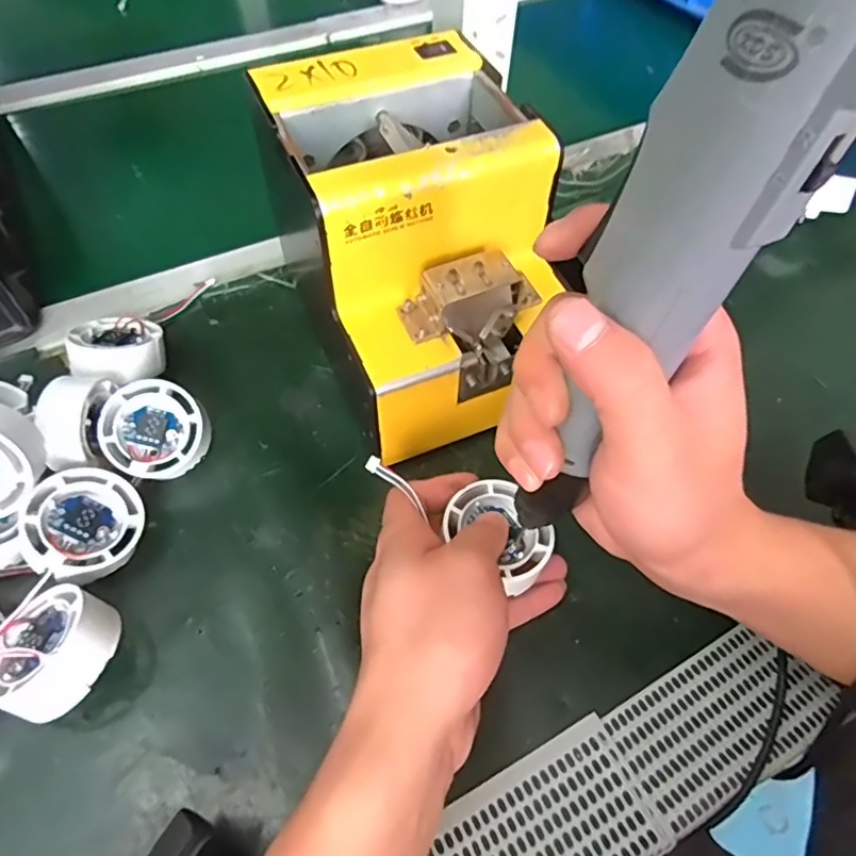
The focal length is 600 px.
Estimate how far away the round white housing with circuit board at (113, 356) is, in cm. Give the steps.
Opposite edges: (65, 350), (165, 351)
Physical size ≈ 6.3 cm
Apparent size = √((165 - 65)² + (351 - 350)²) = 100 px
Distance = focal length · physical size / apparent size = 600 · 6.3 / 100 = 37.8 cm
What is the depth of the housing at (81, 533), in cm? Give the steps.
Opposite edges: (17, 526), (145, 526)
Physical size ≈ 6.7 cm
Apparent size = 145 - 17 = 128 px
Distance = focal length · physical size / apparent size = 600 · 6.7 / 128 = 31.4 cm
